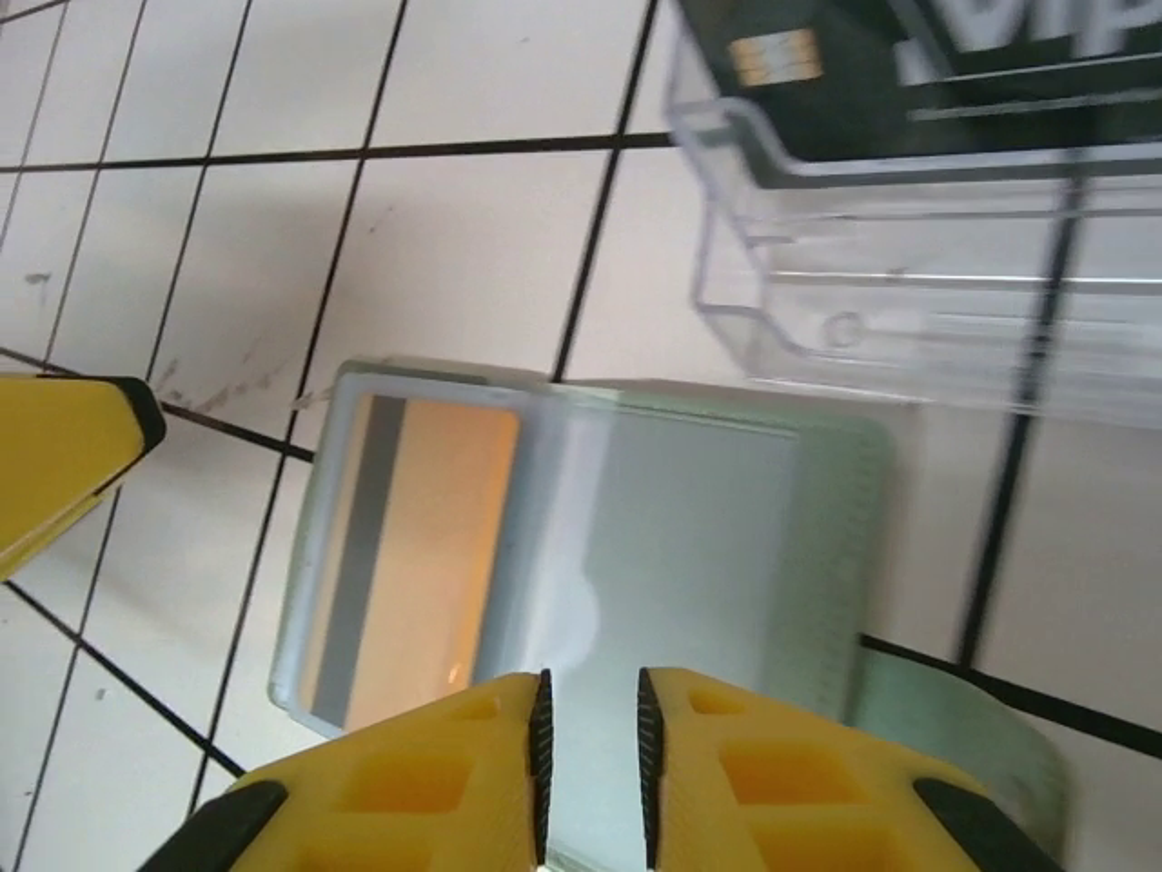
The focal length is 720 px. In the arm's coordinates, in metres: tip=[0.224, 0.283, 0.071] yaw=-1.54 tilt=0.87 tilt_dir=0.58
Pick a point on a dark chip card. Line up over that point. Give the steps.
Dark chip card: at (854, 73)
Where the gripper would land: (739, 680)
Gap right in the picture ≈ 0.040 m
Gap up in the picture ≈ 0.085 m
Picture right, in the arm's axes = (cos(yaw), sin(yaw)) = (cos(-1.54), sin(-1.54)) = (0.031, -1.000)
Picture up, in the arm's axes = (-sin(yaw), cos(yaw)) = (1.000, 0.031)
Move = gap right · picture right + gap up · picture up = 0.040 · (0.031, -1.000) + 0.085 · (1.000, 0.031) = (0.086, -0.037) m
New position = tip + move = (0.224, 0.283) + (0.086, -0.037) = (0.310, 0.246) m
Distance to move = √(0.086² + (-0.037)²) = 0.094 m
Lined up already (within 0.02 m)? 0.094 ≥ 0.02, so no
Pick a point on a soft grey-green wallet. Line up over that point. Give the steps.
Soft grey-green wallet: at (727, 545)
Where the gripper would land: (739, 680)
Gap right in the picture ≈ -0.001 m
Gap up in the picture ≈ 0.026 m
Picture right, in the arm's axes = (cos(yaw), sin(yaw)) = (cos(-1.54), sin(-1.54)) = (0.031, -1.000)
Picture up, in the arm's axes = (-sin(yaw), cos(yaw)) = (1.000, 0.031)
Move = gap right · picture right + gap up · picture up = -0.001 · (0.031, -1.000) + 0.026 · (1.000, 0.031) = (0.026, 0.002) m
New position = tip + move = (0.224, 0.283) + (0.026, 0.002) = (0.250, 0.285) m
Distance to move = √(0.026² + 0.002²) = 0.026 m
Lined up already (within 0.02 m)? 0.026 ≥ 0.02, so no
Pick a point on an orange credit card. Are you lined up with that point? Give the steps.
Orange credit card: at (427, 545)
Where the gripper would land: (739, 680)
Gap right in the picture ≈ -0.077 m
Gap up in the picture ≈ 0.031 m
Picture right, in the arm's axes = (cos(yaw), sin(yaw)) = (cos(-1.54), sin(-1.54)) = (0.031, -1.000)
Picture up, in the arm's axes = (-sin(yaw), cos(yaw)) = (1.000, 0.031)
Move = gap right · picture right + gap up · picture up = -0.077 · (0.031, -1.000) + 0.031 · (1.000, 0.031) = (0.029, 0.078) m
New position = tip + move = (0.224, 0.283) + (0.029, 0.078) = (0.253, 0.361) m
Distance to move = √(0.029² + 0.078²) = 0.083 m
Lined up (within 0.02 m)? 0.083 ≥ 0.02, so no
